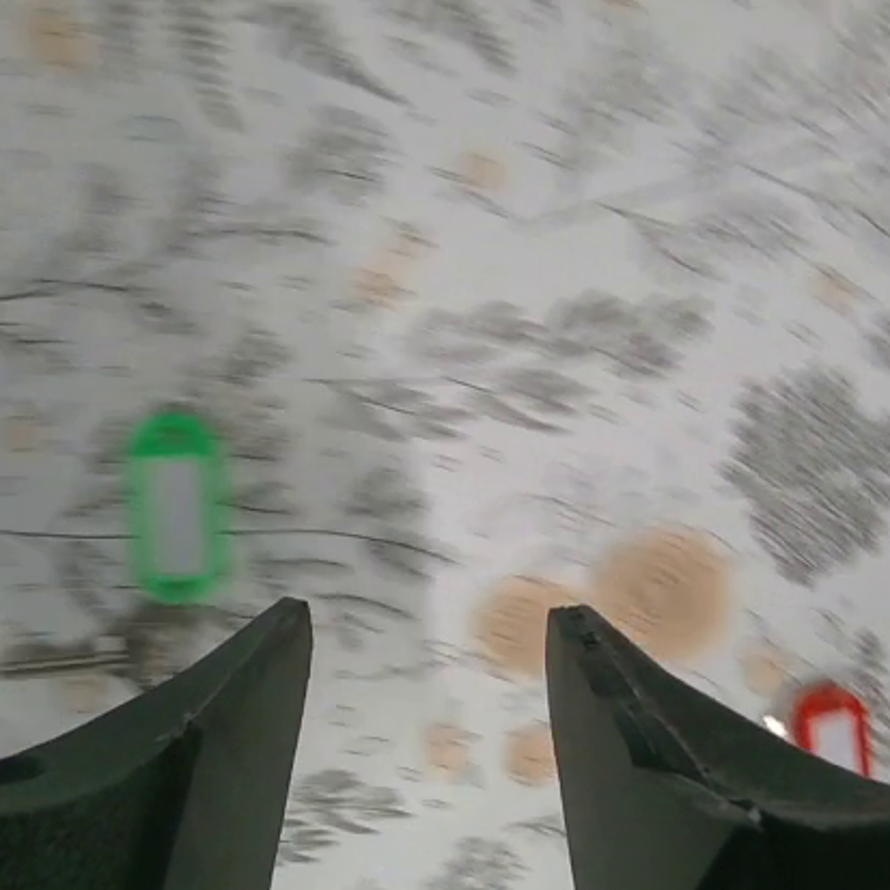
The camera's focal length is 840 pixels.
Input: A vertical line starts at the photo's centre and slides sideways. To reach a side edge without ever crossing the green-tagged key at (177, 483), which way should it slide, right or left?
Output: right
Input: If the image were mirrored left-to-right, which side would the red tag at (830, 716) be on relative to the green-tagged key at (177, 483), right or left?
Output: left
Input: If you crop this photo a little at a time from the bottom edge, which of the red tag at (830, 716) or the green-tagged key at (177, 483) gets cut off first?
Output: the red tag
